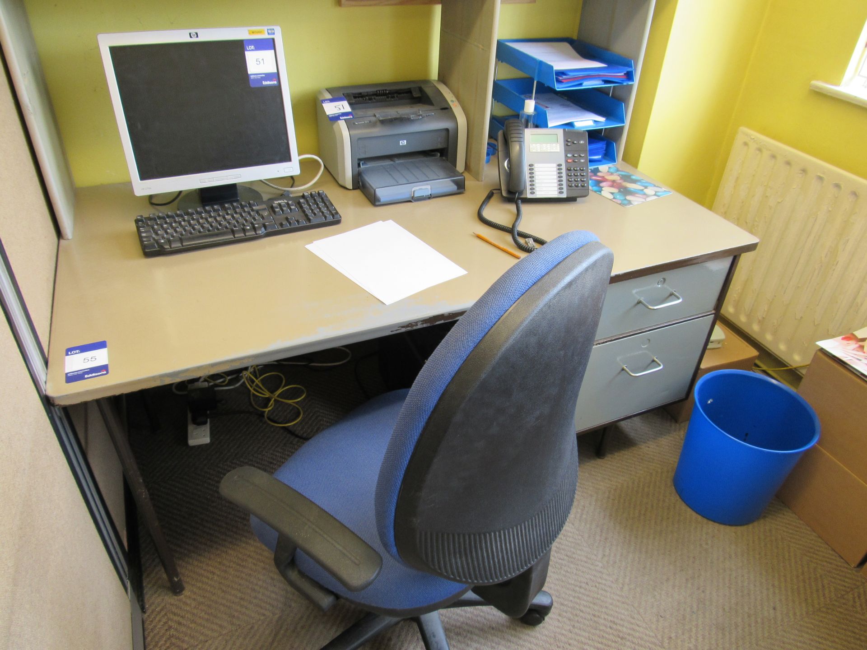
estimated width of the hp lcd monitor at column 202, row 110: 1.3 feet
estimated width of the hp laserjet printer at column 394, row 140: 1.2 feet
estimated width of the blue plastic waste bin at column 740, row 444: 0.9 feet
length of the dell keyboard at column 232, row 223: 1.3 feet
object length the printer output tray at column 409, row 180: 0.8 feet
camera-to-hp laserjet printer at column 394, row 140 distance: 6.3 feet
